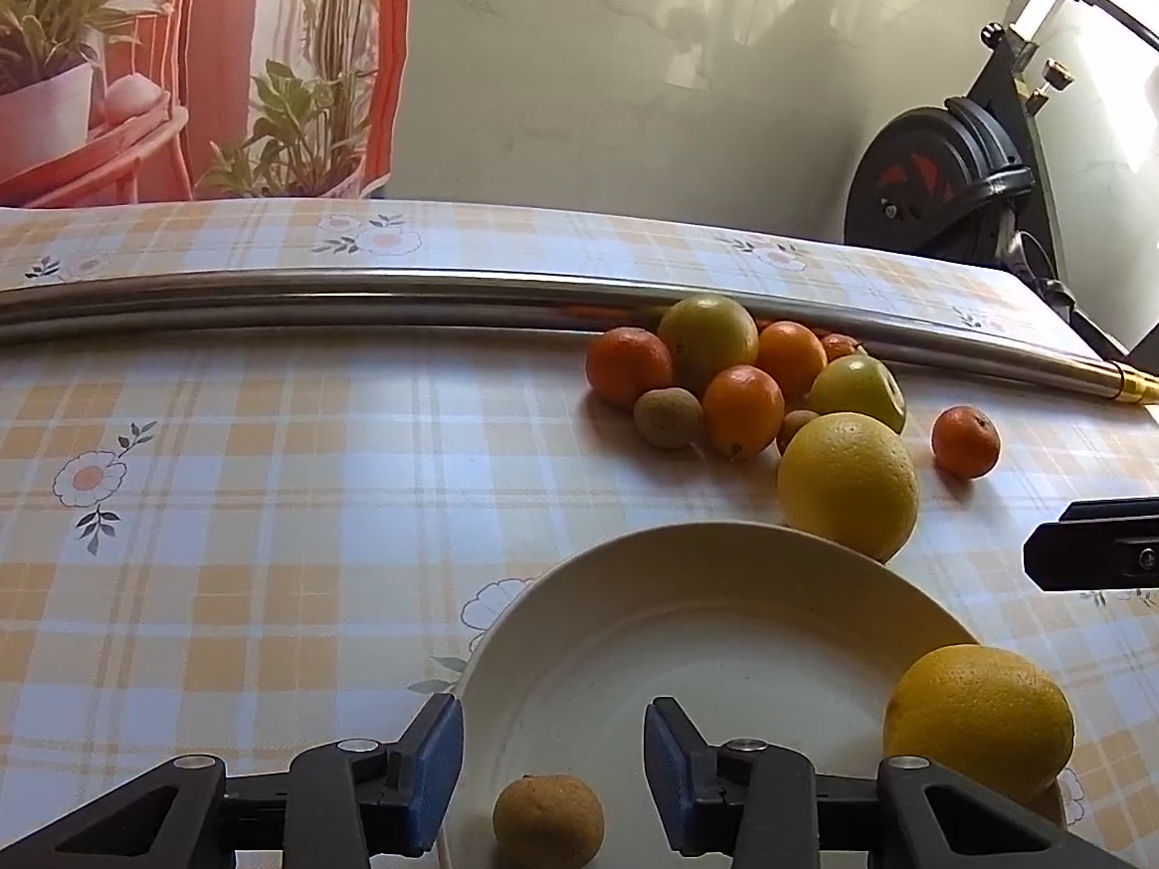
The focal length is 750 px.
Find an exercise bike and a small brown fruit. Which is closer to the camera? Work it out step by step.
Exercise bike: pixel (952, 180), depth ≈ 107.5 cm
Small brown fruit: pixel (549, 827), depth ≈ 16.7 cm
Depths: 16.7 < 107.5
Answer: small brown fruit
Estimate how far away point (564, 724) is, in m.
0.213
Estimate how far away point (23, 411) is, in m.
0.267
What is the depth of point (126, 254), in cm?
36.7
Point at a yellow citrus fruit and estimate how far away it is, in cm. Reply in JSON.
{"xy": [980, 710], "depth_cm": 18.4}
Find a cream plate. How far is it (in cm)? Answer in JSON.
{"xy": [775, 634], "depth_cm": 24.9}
